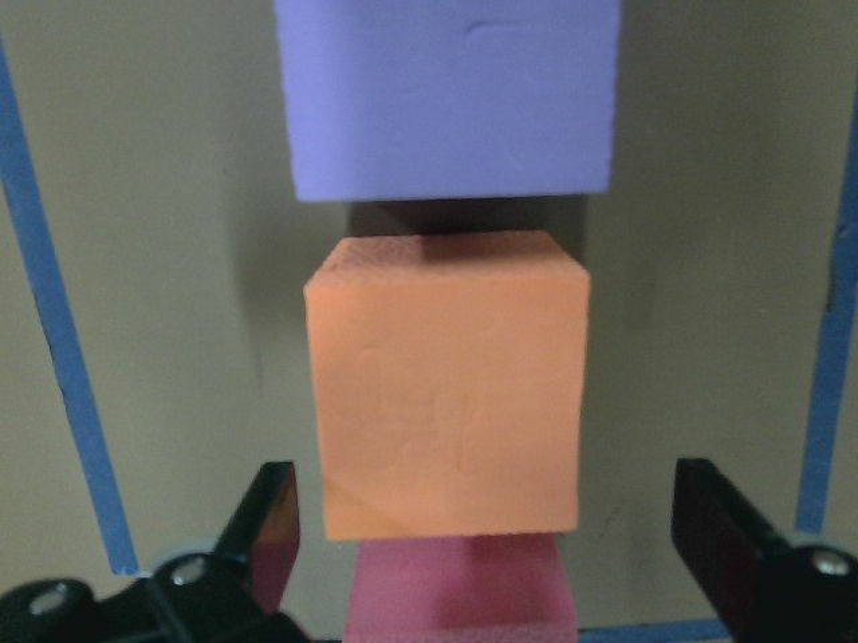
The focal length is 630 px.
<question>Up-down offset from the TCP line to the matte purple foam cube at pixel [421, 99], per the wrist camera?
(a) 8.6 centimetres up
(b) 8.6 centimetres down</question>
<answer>a</answer>
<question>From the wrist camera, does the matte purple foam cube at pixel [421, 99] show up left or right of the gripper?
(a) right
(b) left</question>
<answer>b</answer>
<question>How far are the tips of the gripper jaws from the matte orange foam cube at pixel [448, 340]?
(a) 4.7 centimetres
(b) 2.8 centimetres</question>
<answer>a</answer>
